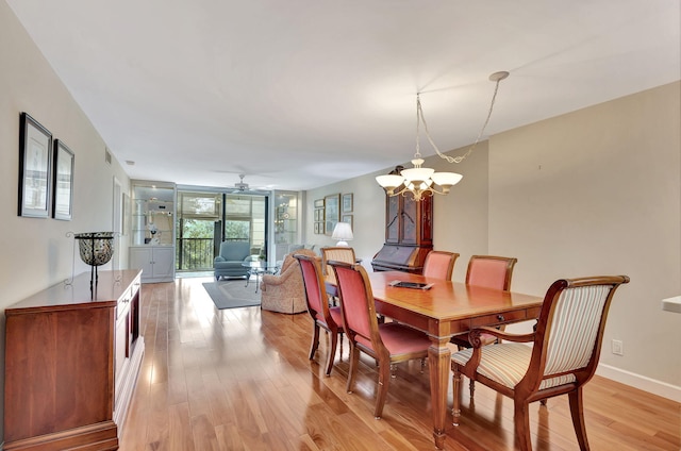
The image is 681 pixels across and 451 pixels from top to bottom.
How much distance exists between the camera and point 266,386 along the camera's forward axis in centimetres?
254

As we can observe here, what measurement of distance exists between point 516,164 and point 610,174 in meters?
0.87

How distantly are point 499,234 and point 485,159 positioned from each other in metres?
0.94

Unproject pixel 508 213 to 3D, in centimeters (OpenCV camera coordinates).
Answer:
(185, -13, 361)

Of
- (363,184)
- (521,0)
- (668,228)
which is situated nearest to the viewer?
(521,0)

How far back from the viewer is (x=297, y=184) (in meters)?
7.97

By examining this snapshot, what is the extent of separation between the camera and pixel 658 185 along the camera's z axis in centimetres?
251

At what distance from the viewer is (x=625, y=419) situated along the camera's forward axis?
217 centimetres

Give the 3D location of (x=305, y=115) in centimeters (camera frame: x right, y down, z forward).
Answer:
(-33, -106, 314)

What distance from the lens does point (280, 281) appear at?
15.5 ft

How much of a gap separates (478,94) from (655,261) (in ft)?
6.17

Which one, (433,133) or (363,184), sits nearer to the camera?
(433,133)

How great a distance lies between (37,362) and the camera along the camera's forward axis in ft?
5.50

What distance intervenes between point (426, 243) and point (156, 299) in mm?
4549

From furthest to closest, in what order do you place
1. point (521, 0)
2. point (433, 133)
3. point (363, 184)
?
point (363, 184), point (433, 133), point (521, 0)

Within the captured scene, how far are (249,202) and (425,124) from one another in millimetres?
6910

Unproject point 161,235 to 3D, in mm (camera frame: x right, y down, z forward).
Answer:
(-4084, 230, 7445)

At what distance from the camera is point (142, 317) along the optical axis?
4430mm

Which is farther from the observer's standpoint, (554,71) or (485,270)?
(485,270)

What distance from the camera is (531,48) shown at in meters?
1.97

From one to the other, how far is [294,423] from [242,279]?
19.4ft

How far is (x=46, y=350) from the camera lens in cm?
170
